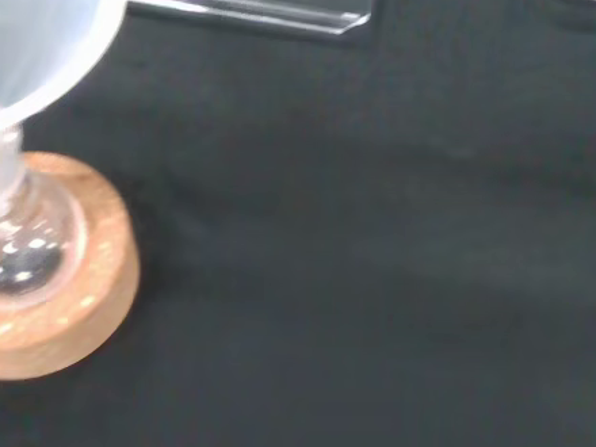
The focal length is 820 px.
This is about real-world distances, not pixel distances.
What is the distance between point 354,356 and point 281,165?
0.091m

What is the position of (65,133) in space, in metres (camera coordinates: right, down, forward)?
(-0.102, -0.040, 0.365)

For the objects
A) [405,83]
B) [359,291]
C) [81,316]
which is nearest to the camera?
[81,316]

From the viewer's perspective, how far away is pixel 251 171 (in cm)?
35.8

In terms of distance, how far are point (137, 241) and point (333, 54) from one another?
0.131 metres

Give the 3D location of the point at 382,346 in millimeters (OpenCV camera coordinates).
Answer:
(33, 47, 320)

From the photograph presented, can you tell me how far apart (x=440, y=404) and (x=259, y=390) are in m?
0.067

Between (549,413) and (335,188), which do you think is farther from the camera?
(335,188)

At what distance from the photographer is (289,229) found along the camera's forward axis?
344 millimetres

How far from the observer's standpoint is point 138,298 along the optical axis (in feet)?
1.075

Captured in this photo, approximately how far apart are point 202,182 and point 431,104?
0.110 meters

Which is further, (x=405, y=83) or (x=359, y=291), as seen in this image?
(x=405, y=83)

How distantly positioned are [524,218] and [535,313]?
0.139ft

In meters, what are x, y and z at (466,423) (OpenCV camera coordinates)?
(0.062, 0.073, 0.306)

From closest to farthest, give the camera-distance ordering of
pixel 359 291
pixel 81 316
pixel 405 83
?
pixel 81 316 < pixel 359 291 < pixel 405 83

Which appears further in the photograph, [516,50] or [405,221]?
[516,50]

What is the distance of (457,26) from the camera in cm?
39.9

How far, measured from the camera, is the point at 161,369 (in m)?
0.314

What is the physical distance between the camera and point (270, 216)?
13.66 inches

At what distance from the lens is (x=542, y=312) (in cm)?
32.8

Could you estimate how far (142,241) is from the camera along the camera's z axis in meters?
0.340

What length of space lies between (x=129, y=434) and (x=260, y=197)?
10.9cm

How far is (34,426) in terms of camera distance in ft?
0.993
